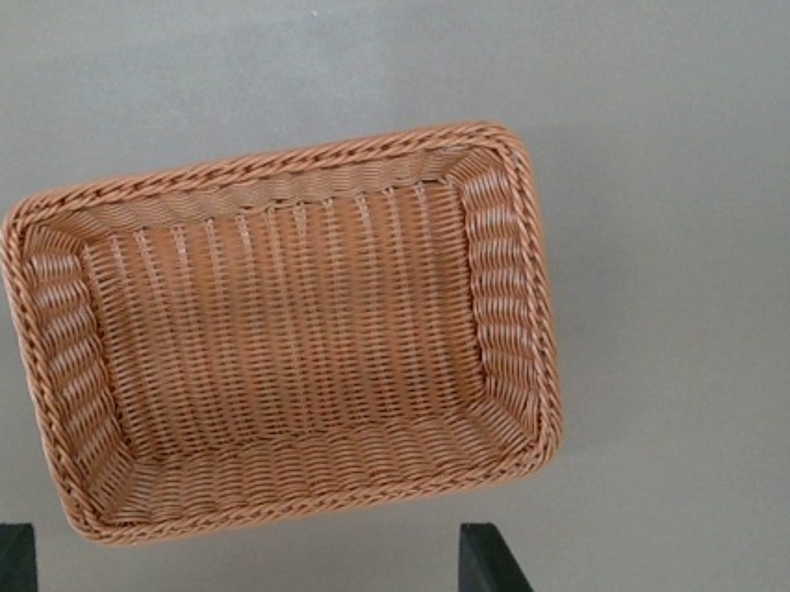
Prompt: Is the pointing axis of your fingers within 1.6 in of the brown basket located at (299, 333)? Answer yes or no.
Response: Yes.

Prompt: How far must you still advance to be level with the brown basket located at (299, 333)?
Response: ~33.1 cm.

